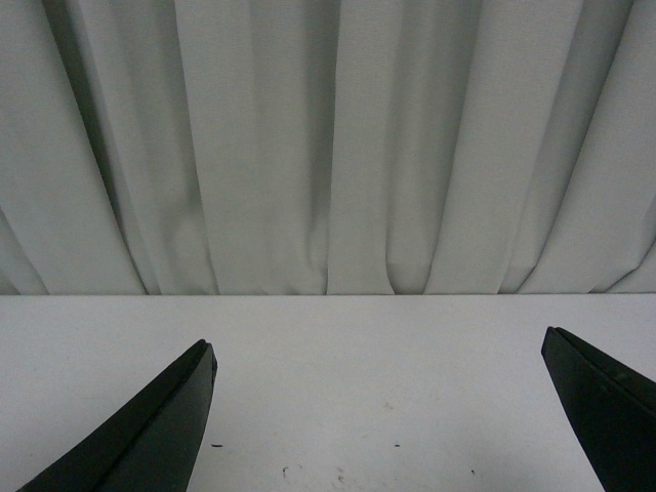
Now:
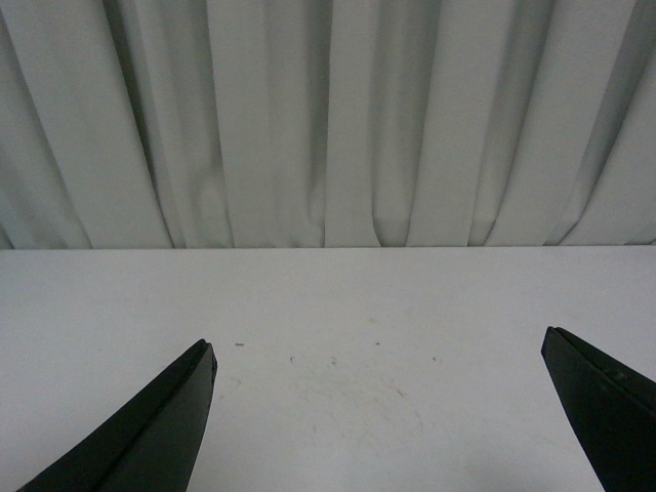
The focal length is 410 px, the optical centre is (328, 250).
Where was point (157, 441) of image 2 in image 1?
on the gripper
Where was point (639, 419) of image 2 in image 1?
on the gripper
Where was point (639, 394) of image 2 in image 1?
on the gripper
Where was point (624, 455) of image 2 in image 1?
on the gripper
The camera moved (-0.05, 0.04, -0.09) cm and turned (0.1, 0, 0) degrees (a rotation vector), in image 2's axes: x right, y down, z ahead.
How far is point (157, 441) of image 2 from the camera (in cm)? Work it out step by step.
In image 1: it moves with the camera, so can't triangulate
Estimated depth ≈ 7.4 cm
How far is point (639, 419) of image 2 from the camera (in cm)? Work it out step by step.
In image 1: it moves with the camera, so can't triangulate
Estimated depth ≈ 7.2 cm
